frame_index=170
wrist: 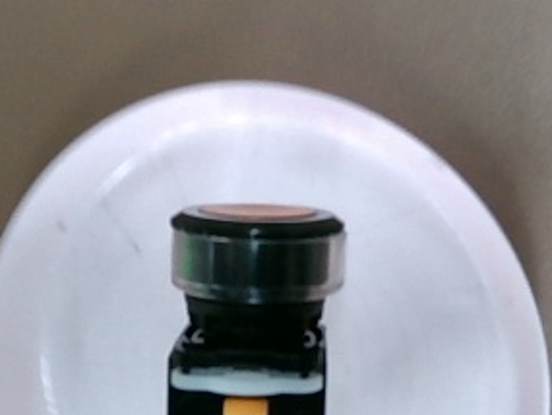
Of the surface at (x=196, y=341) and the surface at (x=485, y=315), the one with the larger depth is the surface at (x=485, y=315).
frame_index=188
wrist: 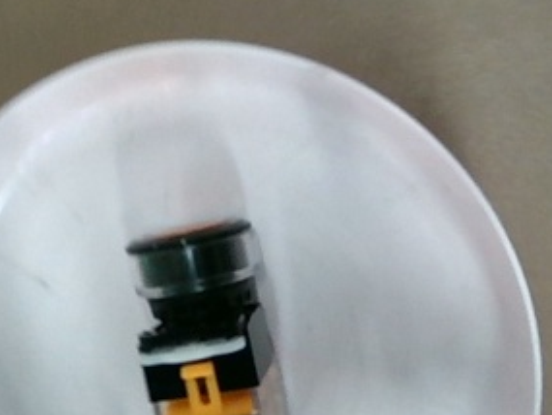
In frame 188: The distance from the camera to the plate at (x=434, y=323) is 210 millimeters.
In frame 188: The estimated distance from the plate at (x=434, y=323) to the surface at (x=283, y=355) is 45 millimeters.
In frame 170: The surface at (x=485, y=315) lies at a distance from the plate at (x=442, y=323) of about 13 millimeters.
